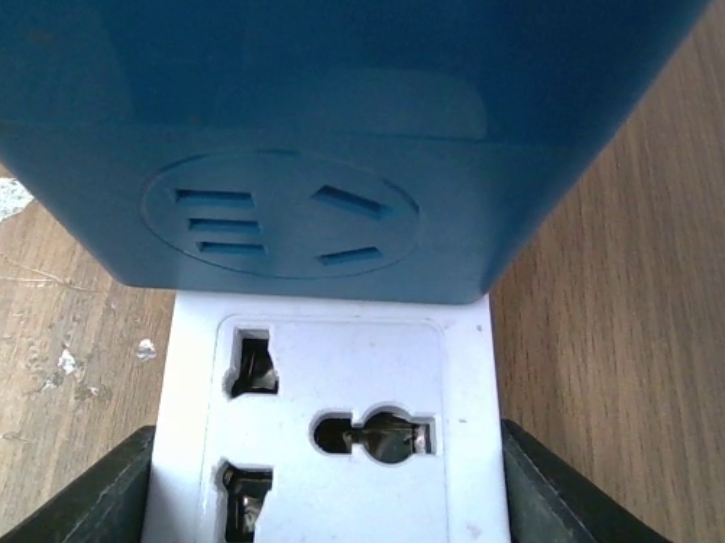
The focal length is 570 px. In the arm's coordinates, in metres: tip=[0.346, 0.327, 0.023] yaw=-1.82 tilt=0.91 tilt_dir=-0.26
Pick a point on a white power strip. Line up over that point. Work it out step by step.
White power strip: pixel (327, 451)
Going straight down, the gripper lands at: (324, 456)
Gap right in the picture ≈ 0.000 m
Gap up in the picture ≈ -0.002 m
Picture right, in the arm's axes = (cos(yaw), sin(yaw)) = (cos(-1.82), sin(-1.82)) = (-0.247, -0.969)
Picture up, in the arm's axes = (-sin(yaw), cos(yaw)) = (0.969, -0.247)
Move = gap right · picture right + gap up · picture up = 0.000 · (-0.247, -0.969) + (-0.002) · (0.969, -0.247) = (-0.002, 0.000) m
New position = tip + move = (0.346, 0.327) + (-0.002, 0.000) = (0.344, 0.327) m
Distance to move = √((-0.002)² + 0.000²) = 0.002 m
Lined up to begin with (within 0.02 m)? 0.002 < 0.02, so yes
